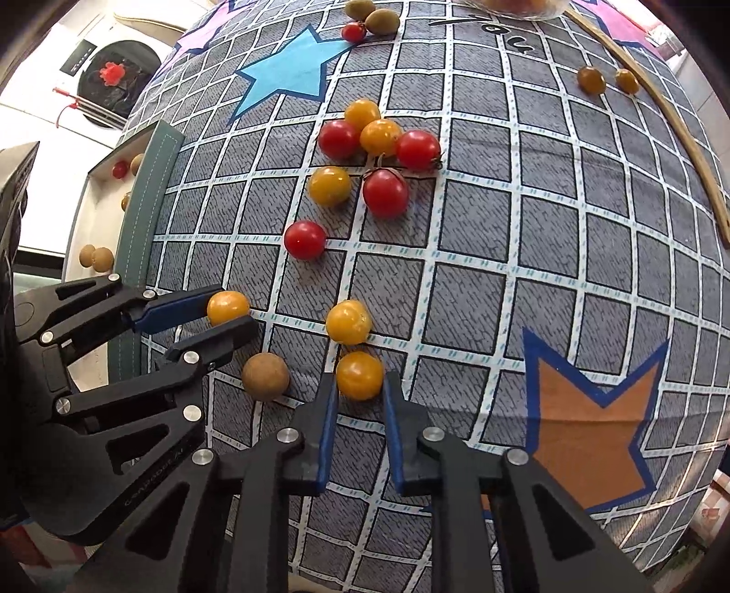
Of the spot at pixel (417, 93) and the spot at pixel (399, 403), the one sitting further away is the spot at pixel (417, 93).
Of the spot at pixel (495, 108) and the spot at pixel (209, 411), the more distant from the viewpoint is the spot at pixel (209, 411).
The spot at pixel (188, 351) has a depth from the camera of 10.7 centimeters.
